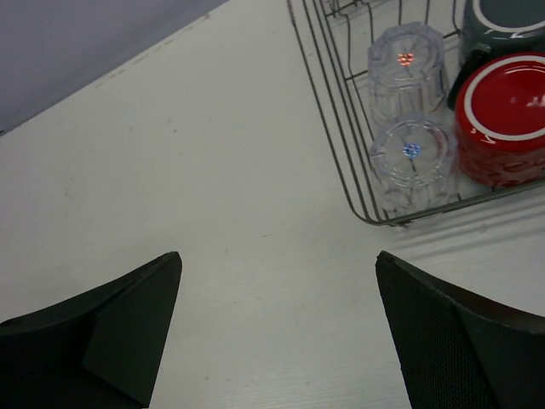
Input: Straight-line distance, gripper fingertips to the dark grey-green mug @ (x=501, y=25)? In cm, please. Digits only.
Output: 26.2
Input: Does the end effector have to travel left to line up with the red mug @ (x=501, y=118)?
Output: No.
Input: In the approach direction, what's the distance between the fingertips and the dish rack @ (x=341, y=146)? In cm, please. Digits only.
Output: 24.5
